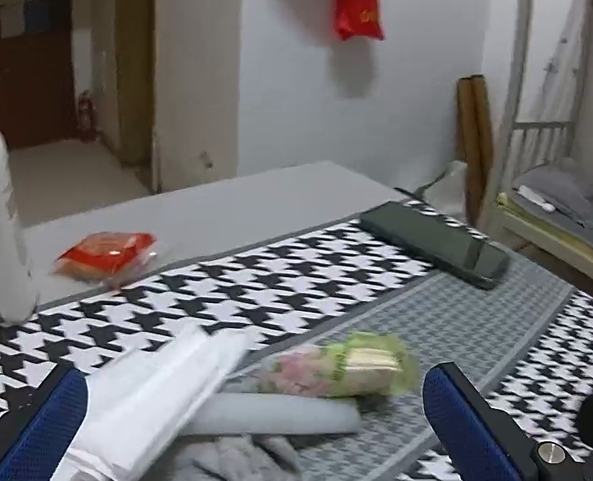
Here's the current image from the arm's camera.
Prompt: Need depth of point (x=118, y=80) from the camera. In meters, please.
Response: Approximately 2.400 m.

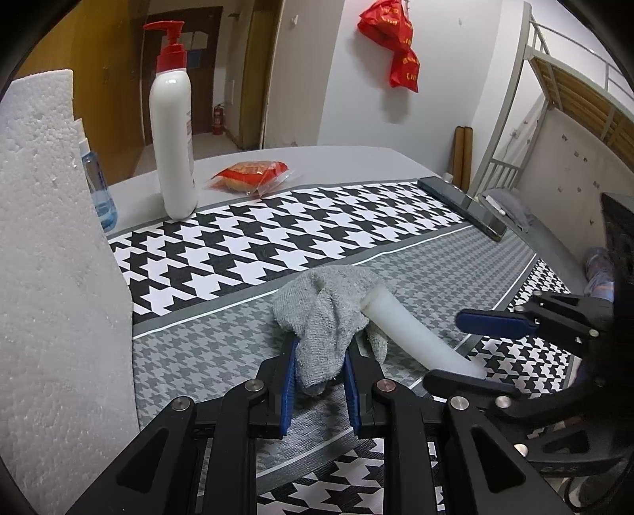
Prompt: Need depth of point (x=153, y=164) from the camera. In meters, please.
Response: Approximately 1.991 m.

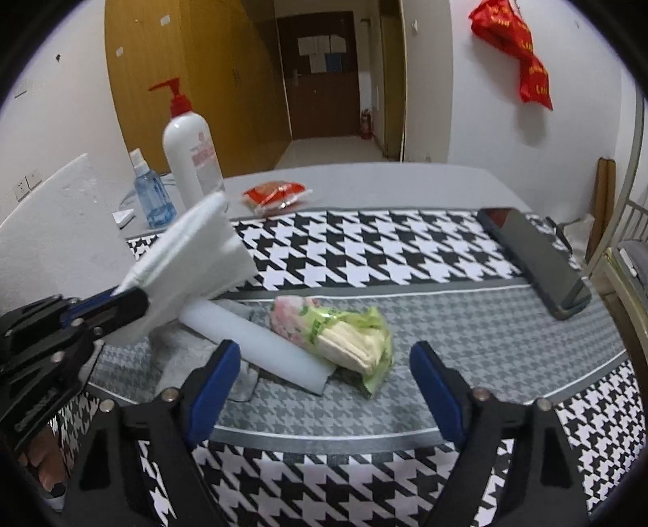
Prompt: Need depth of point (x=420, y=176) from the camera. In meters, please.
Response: Approximately 0.344 m.

